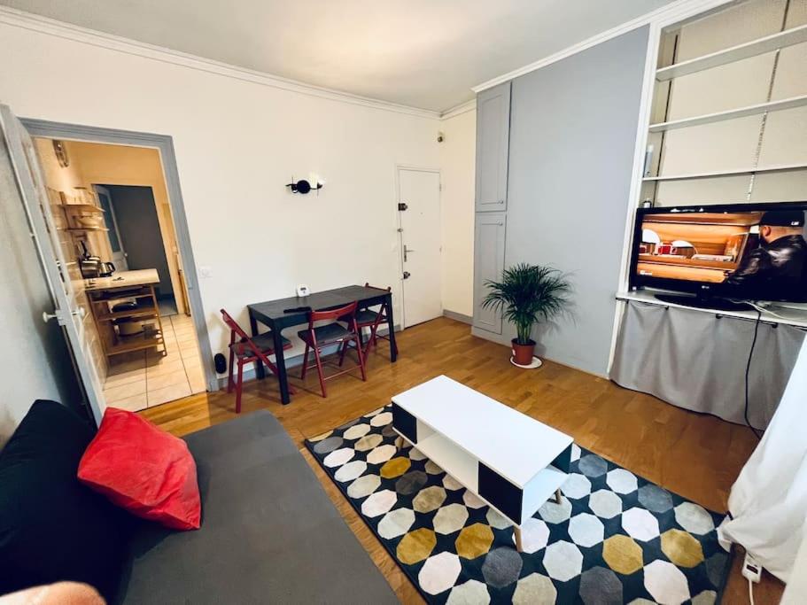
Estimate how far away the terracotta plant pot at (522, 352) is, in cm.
324.6
